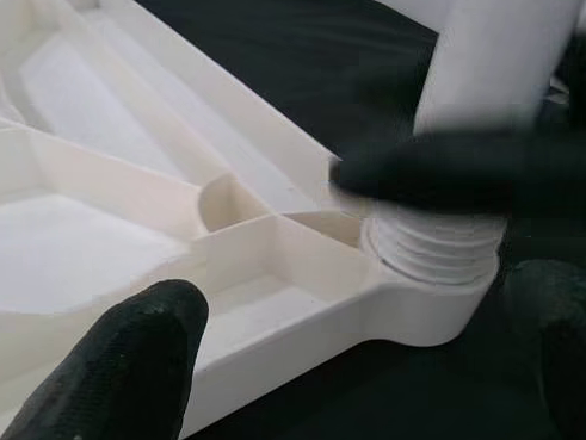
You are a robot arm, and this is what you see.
Camera distance of point (220, 160)? Report lengths in centimetres. Roughly is fine. Roughly 22 cm.
Which is the more faraway one, point (366, 186) or point (146, 47)? Point (146, 47).
Please compute the straight-line distance between point (134, 55) and point (572, 8). Report lengths in centimetres. Roughly is fine. Roughly 32 cm.
Judging from the image, how far is point (284, 236) from point (146, 47)? Report lengths in centimetres. Roughly is fine. Roughly 26 cm.
